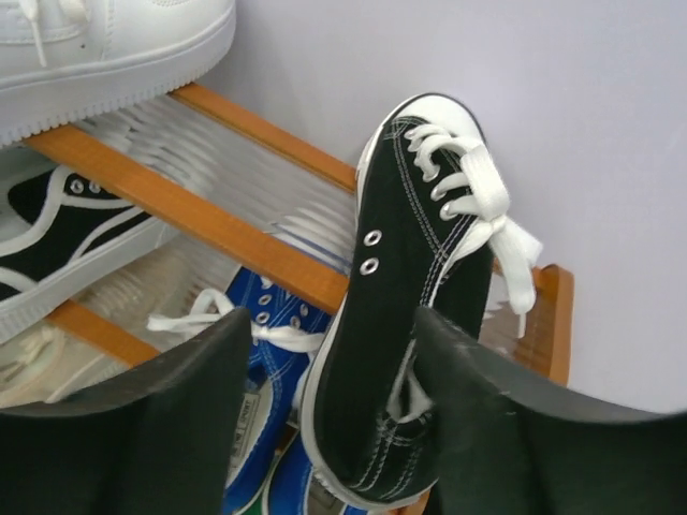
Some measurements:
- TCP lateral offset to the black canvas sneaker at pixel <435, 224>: 1.6 in right
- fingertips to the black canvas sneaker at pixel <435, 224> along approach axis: 1.7 in
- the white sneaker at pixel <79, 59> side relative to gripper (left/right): Left
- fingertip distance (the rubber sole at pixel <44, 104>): 7.4 in
